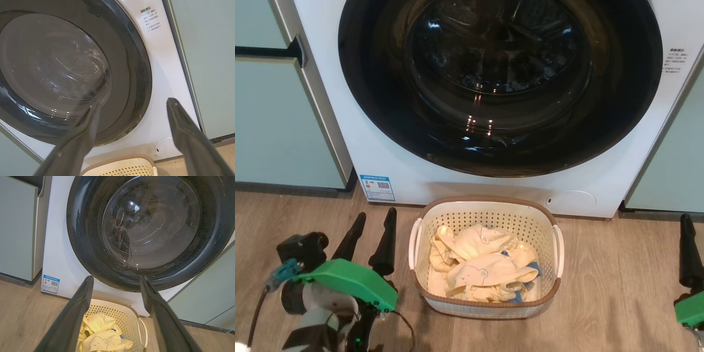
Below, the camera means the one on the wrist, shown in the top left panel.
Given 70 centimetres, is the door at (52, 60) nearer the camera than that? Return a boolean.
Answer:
true
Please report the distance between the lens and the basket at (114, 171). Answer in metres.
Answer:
0.577 metres
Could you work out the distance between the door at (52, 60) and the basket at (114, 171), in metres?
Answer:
0.420 metres
